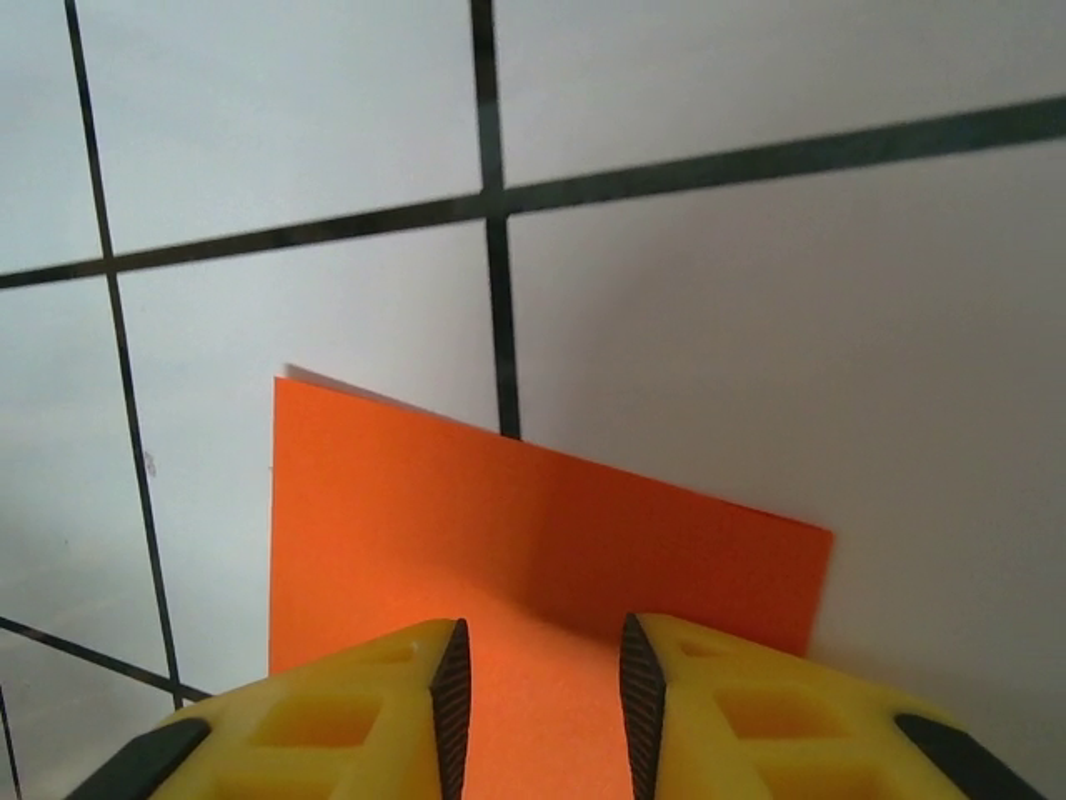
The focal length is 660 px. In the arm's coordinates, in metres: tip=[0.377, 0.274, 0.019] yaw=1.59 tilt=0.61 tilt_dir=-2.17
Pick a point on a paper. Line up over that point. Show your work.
Paper: pixel (502, 519)
Going straight down, the gripper lands at: (569, 629)
Gap right in the image ≈ -0.011 m
Gap up in the image ≈ 0.016 m
Image right, in the arm's axes = (cos(yaw), sin(yaw)) = (cos(1.59), sin(1.59)) = (-0.019, 1.000)
Image up, in the arm's axes = (-sin(yaw), cos(yaw)) = (-1.000, -0.019)
Move = gap right * image right + gap up * image up = -0.011 * (-0.019, 1.000) + 0.016 * (-1.000, -0.019) = (-0.016, -0.011) m
New position = tip + move = (0.377, 0.274) + (-0.016, -0.011) = (0.361, 0.263) m
Length of the move = sqrt((-0.016)^2 + (-0.011)^2) = 0.019 m
Already lined up (within 0.02 m)? 0.019 < 0.02, so yes
